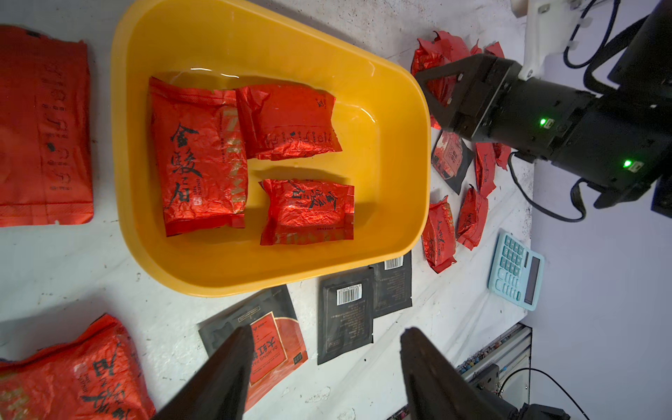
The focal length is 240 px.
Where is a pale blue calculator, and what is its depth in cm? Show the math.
Location: (516, 273)
Edges: (510, 301), (523, 246)
Apparent size = sqrt((523 - 510)^2 + (301 - 246)^2) = 57 px
True size: about 11.6 cm
Depth = focal length * true size / apparent size = 240 * 11.6 / 57 = 48.8 cm
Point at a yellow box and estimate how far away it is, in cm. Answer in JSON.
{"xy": [229, 38], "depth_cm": 15.8}
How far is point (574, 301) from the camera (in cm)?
55.7
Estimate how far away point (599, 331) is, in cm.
52.7
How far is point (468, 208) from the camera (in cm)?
39.4
